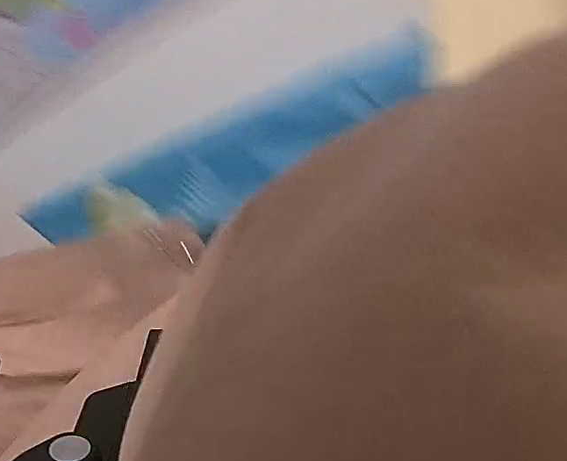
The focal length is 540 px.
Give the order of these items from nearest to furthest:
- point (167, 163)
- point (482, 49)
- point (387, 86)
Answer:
point (482, 49)
point (387, 86)
point (167, 163)

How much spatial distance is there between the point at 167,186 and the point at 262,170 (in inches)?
4.43

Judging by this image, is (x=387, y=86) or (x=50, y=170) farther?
(x=50, y=170)

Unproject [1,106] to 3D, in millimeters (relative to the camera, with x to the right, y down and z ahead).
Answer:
(-286, -127, 493)

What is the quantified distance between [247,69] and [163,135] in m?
0.122

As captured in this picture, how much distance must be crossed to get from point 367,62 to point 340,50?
2.1 centimetres

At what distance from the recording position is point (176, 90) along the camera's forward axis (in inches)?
17.02

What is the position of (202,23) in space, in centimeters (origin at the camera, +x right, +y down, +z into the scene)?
(-5.6, -15.0, 37.2)

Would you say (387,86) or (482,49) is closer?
(482,49)

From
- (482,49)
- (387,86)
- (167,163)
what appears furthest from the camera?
(167,163)

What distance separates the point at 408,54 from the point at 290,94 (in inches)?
3.91

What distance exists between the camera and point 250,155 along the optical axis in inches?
17.74

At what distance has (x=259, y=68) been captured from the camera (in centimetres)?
39.7

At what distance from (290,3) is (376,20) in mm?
58

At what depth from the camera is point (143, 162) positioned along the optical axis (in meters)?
0.516

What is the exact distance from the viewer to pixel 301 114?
1.353ft

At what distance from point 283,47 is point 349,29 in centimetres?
5.2

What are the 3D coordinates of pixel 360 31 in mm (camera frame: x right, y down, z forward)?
(55, -135, 352)

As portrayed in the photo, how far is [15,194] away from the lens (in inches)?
24.61

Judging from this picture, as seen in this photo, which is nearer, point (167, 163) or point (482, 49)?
point (482, 49)

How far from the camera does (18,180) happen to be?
59.8cm

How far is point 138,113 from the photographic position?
466 millimetres

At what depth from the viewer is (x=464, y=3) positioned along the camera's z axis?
25.7cm
